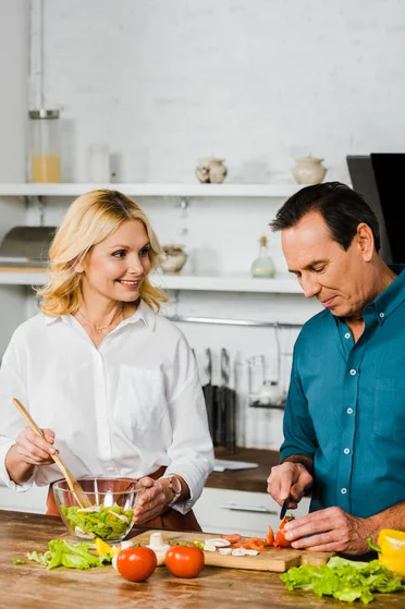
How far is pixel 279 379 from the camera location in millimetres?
4823

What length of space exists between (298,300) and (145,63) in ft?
4.57

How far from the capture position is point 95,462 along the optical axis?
284 cm

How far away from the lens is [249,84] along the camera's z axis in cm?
477

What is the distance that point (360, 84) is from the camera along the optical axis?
459cm

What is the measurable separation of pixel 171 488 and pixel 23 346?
1.99 feet

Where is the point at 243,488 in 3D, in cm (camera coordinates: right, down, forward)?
(17, 76, 414)

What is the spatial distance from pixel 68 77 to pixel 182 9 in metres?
0.69

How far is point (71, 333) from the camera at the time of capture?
2.94m

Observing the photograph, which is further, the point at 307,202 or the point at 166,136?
the point at 166,136

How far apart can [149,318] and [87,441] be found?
0.41 m

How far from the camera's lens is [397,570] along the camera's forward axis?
210 centimetres

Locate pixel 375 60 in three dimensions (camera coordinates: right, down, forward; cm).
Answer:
(79, -112, 456)

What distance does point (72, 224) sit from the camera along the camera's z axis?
2.91 metres

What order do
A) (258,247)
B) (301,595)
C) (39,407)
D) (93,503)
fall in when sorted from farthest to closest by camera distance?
(258,247), (39,407), (93,503), (301,595)

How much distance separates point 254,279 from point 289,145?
2.32ft

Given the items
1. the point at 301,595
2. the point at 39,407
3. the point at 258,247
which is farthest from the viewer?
the point at 258,247

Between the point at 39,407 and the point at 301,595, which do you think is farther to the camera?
the point at 39,407

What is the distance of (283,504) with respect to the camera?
246 centimetres

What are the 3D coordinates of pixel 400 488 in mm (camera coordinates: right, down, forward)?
(503, 468, 2539)

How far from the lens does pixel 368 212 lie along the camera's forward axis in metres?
2.52

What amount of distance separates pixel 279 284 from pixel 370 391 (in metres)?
1.91

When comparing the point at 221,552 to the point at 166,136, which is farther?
the point at 166,136
